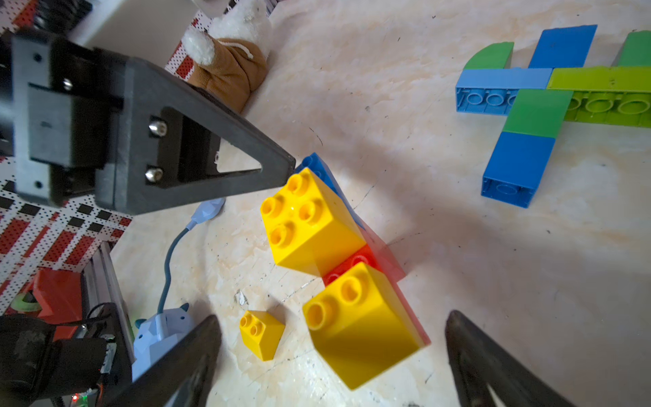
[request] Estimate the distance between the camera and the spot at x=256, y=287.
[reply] Roughly 267 mm from the viewpoint.
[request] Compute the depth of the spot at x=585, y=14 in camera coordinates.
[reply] Maybe 208 mm.
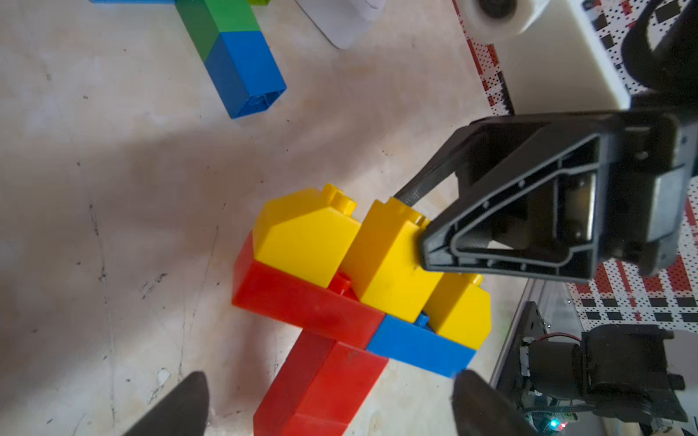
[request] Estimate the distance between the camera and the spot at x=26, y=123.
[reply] Roughly 129 mm from the viewpoint.
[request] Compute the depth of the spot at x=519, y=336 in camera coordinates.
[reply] Maybe 427 mm.
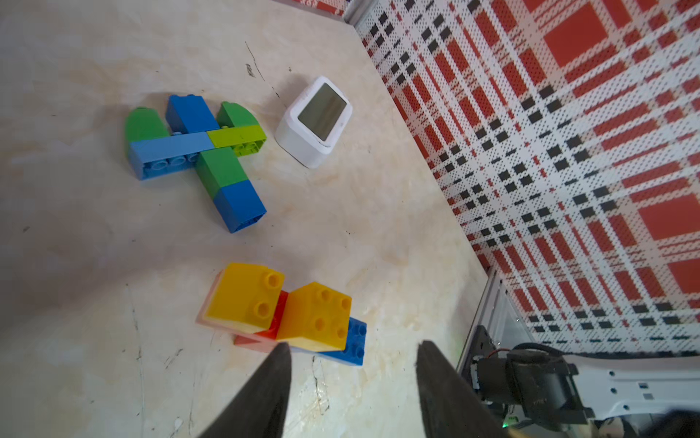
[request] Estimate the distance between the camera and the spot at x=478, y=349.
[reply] Roughly 465 mm from the viewpoint.
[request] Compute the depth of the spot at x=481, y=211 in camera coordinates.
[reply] Maybe 637 mm.
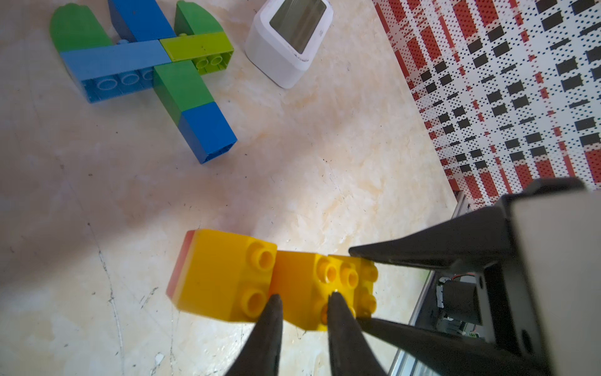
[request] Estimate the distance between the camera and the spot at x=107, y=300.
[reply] Roughly 154 mm from the viewpoint.
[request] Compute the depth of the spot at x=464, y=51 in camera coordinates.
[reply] Maybe 452 mm.
